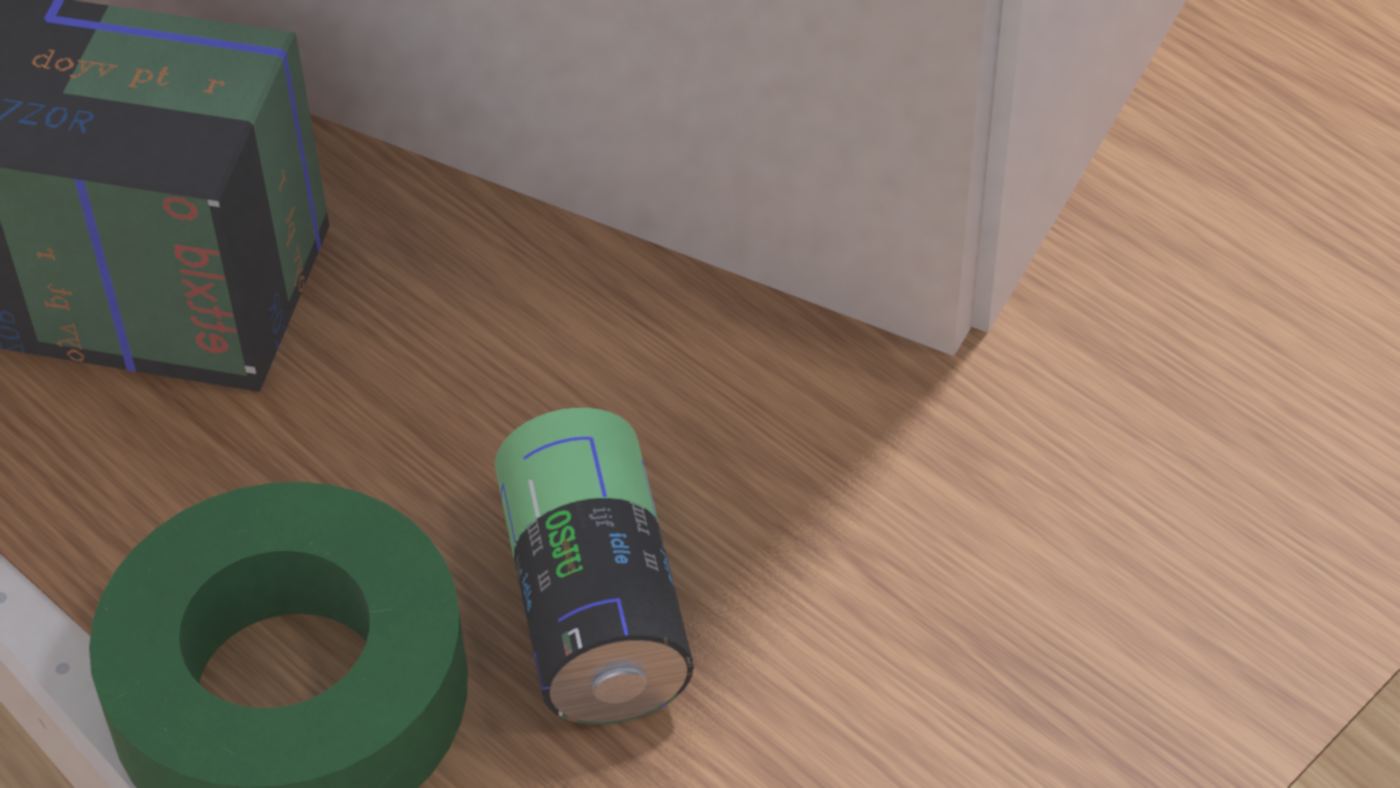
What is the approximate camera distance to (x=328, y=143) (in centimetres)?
55.5

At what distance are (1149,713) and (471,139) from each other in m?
0.179

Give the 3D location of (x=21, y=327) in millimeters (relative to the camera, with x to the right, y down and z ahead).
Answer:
(-128, -13, 513)

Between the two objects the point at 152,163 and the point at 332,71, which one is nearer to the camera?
the point at 152,163

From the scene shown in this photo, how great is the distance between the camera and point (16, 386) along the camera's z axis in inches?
20.28

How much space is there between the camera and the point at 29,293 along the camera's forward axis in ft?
1.655

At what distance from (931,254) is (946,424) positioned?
3.2cm

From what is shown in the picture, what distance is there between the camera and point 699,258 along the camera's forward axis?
533 millimetres

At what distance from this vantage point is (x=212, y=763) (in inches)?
17.28

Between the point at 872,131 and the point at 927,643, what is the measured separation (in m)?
0.091

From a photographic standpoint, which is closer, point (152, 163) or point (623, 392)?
point (152, 163)

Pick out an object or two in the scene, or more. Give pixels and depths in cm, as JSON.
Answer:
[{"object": "battery", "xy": [592, 567], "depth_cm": 45.4}]

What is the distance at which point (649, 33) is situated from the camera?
1.615 feet

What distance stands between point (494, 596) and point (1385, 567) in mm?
159

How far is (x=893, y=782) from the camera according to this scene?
457mm

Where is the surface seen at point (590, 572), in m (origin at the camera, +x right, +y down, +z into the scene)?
(-0.018, 0.030, 0.454)

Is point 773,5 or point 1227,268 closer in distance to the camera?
point 773,5

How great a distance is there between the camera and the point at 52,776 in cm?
130.7
